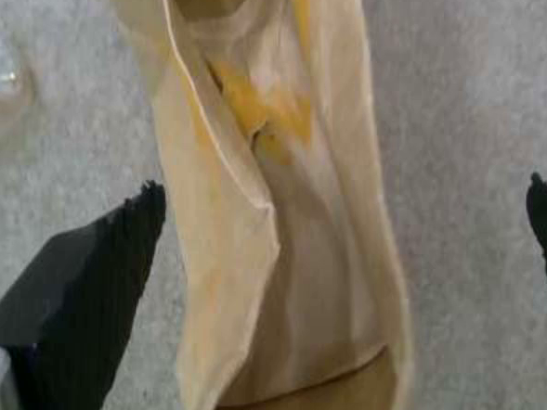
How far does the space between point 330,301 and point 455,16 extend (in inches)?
4.46

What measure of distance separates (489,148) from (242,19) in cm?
12.8

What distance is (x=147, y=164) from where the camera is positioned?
24.0cm

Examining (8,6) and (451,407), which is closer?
(451,407)

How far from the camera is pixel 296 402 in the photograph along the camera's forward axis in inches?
7.82

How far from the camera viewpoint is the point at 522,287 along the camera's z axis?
0.180 m

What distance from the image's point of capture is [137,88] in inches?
9.69

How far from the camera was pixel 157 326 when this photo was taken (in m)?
0.228

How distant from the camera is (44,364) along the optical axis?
0.078 m

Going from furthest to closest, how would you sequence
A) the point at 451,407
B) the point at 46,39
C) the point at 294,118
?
the point at 46,39 > the point at 294,118 > the point at 451,407

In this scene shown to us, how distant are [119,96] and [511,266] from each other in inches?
8.06

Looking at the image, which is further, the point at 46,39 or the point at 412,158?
the point at 46,39

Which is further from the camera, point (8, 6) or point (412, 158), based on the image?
point (8, 6)

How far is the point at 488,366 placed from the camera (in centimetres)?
18.1

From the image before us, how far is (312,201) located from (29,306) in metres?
0.141

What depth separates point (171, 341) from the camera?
225 millimetres

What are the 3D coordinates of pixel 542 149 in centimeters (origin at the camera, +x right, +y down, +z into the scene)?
(11.5, -1.8, 18.2)

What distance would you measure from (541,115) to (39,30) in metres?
0.269

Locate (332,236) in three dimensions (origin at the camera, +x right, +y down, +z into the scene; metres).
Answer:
(0.028, 0.011, 0.205)

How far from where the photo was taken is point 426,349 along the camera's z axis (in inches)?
7.43

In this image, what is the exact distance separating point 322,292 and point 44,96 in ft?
0.589

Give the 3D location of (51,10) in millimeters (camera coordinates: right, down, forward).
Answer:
(-127, -84, 270)

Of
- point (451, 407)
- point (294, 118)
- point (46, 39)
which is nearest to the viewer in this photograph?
point (451, 407)
